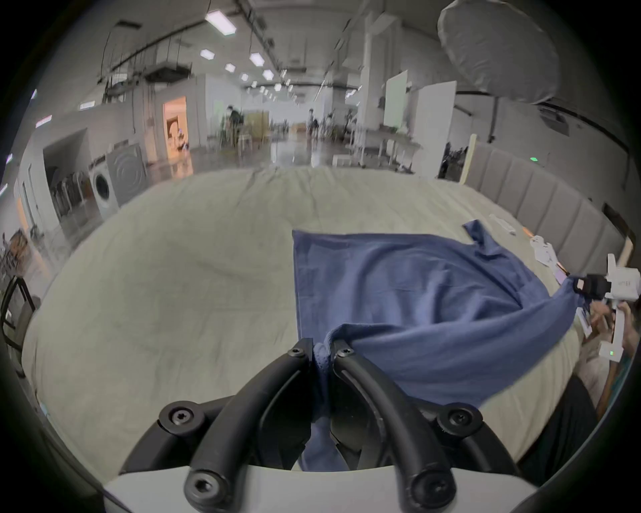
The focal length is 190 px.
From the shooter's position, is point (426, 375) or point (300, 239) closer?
point (426, 375)

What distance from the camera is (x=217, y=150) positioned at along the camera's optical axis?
4.655 metres

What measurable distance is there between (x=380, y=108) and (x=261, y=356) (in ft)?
20.919

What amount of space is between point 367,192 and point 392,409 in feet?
2.021

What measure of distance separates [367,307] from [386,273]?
8.0 centimetres

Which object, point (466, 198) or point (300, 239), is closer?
point (300, 239)

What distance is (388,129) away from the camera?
115.37 inches

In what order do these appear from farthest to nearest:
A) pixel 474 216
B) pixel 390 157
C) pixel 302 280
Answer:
pixel 390 157, pixel 474 216, pixel 302 280

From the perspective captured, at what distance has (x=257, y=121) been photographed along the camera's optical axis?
17.406 ft

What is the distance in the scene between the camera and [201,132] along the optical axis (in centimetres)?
475.1

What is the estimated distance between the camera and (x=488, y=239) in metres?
0.368

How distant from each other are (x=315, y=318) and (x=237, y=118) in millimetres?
6647

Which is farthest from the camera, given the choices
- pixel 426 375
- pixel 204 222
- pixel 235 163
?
pixel 235 163

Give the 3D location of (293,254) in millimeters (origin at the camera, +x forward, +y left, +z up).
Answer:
(312, 45, 4)

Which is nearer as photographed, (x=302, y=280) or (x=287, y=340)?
(x=287, y=340)

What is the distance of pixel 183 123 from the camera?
437.7 cm

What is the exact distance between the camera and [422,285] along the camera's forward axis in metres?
0.271

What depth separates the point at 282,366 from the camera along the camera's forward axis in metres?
0.074

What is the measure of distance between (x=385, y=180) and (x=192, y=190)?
2.567 feet

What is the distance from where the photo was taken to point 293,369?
74 millimetres

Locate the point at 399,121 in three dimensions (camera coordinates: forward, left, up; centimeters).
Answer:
(293.0, -155.0, 269.8)

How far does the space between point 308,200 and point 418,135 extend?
11.392ft

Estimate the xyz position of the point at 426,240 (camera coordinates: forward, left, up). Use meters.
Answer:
(0.369, -0.228, 0.035)
